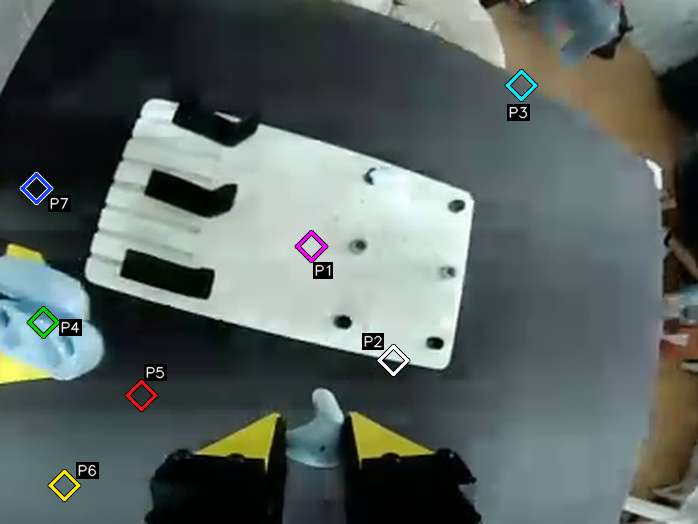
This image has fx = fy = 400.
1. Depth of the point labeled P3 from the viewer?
Approximately 41.3 centimeters
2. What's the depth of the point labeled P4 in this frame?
Approximately 11.7 centimeters
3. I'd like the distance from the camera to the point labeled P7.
Approximately 25.2 centimeters
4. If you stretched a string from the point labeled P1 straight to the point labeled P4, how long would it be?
Approximately 20.8 centimeters
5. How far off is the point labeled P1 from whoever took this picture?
Approximately 30.3 centimeters
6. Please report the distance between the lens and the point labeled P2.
Approximately 31.2 centimeters
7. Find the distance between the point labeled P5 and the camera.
Approximately 25.6 centimeters
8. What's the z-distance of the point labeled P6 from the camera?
Approximately 22.2 centimeters
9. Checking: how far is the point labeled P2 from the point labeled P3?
Approximately 35.4 centimeters
